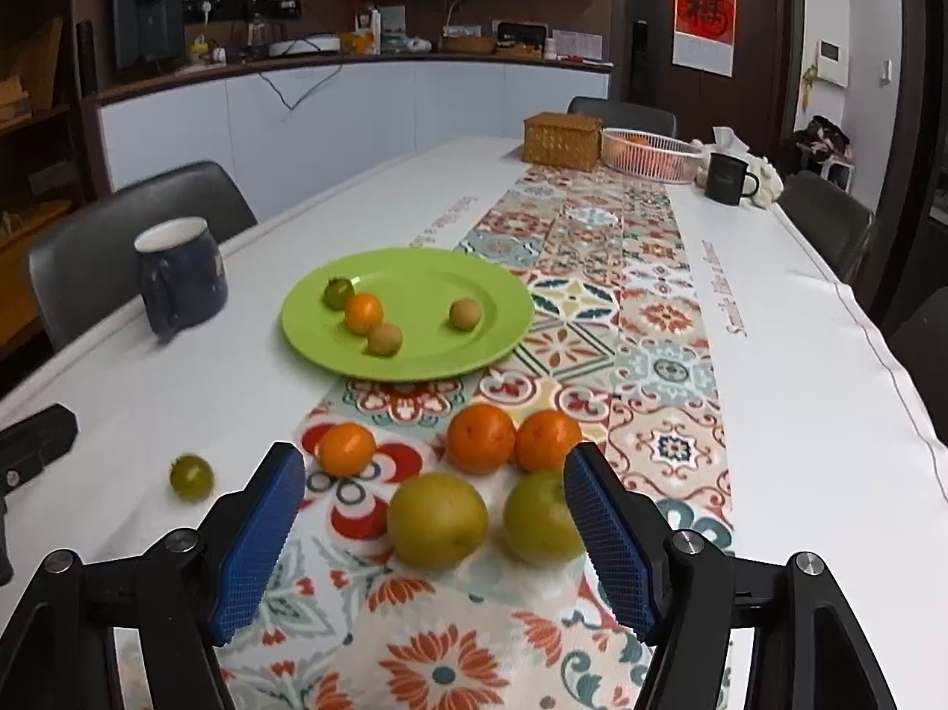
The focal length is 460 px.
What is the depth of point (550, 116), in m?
1.006
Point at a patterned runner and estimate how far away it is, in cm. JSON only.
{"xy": [367, 667], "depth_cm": 16.7}
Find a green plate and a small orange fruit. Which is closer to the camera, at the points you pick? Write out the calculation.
Green plate: at (417, 283), depth ≈ 46.1 cm
Small orange fruit: at (479, 431), depth ≈ 25.5 cm
Comparison: 25.5 < 46.1
Answer: small orange fruit
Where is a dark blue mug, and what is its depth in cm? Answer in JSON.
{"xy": [184, 286], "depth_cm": 38.0}
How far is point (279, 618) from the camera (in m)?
0.185
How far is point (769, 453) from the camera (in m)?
0.263
